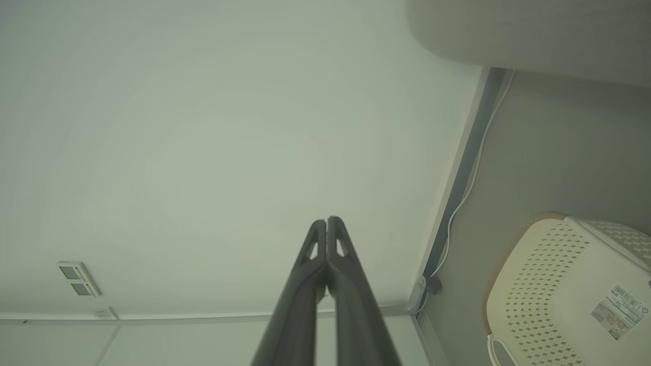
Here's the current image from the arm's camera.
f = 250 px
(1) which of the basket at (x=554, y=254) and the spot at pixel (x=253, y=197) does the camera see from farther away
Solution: the spot at pixel (x=253, y=197)
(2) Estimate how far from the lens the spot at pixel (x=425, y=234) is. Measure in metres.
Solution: ~0.88 m
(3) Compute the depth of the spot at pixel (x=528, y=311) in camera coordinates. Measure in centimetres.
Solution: ~48 cm
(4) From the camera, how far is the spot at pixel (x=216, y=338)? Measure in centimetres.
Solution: ~93 cm
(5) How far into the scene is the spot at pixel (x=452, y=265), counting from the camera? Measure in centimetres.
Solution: ~86 cm
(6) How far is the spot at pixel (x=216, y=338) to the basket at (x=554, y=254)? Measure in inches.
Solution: ~41 in
